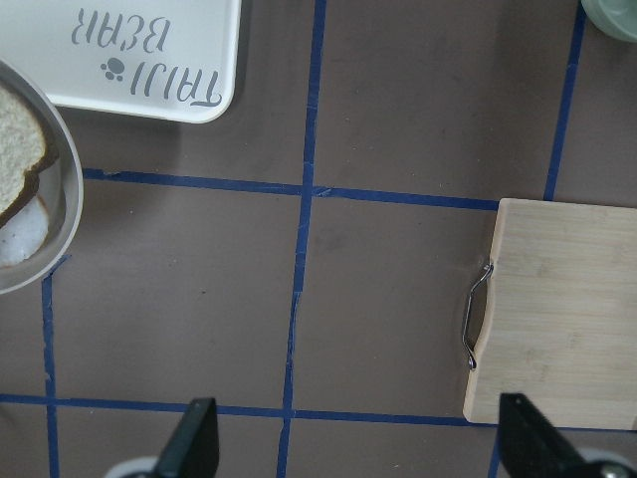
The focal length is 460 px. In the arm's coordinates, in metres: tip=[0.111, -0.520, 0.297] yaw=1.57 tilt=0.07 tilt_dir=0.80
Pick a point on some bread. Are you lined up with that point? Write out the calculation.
Bread: pixel (27, 149)
Where the gripper would land: (319, 250)
Gap right in the image ~ -0.204 m
Gap up in the image ~ 0.098 m
Image right, in the arm's axes = (cos(yaw), sin(yaw)) = (cos(1.57), sin(1.57)) = (0.001, 1.000)
Image up, in the arm's axes = (-sin(yaw), cos(yaw)) = (-1.000, 0.001)
Move = gap right * image right + gap up * image up = -0.204 * (0.001, 1.000) + 0.098 * (-1.000, 0.001) = (-0.098, -0.204) m
Goal = tip + move = (0.111, -0.520) + (-0.098, -0.204) = (0.013, -0.724) m
Distance to move = sqrt((-0.098)**2 + (-0.204)**2) = 0.226 m
Lined up (within 0.02 m)? 0.226 >= 0.02, so no
